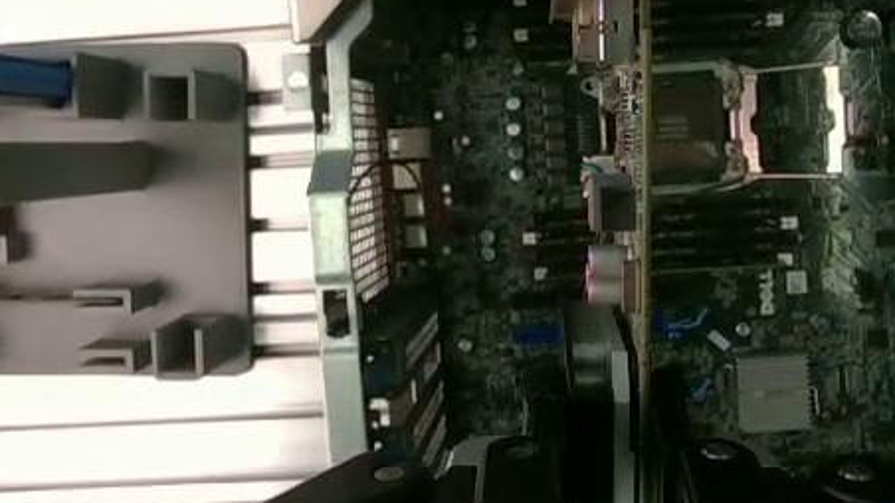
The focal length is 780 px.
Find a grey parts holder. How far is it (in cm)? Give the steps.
Pixel: (92, 220)
Edge pixels: (91, 50), (91, 371)
Size in pixels = 371 - 50 = 321 px
Real size ~ 19.2 cm
Depth = focal length * real size / size in pixels = 780 * 19.2 / 321 = 46.7 cm
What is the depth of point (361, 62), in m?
0.374
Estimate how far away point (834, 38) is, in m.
0.451
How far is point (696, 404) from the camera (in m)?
0.458
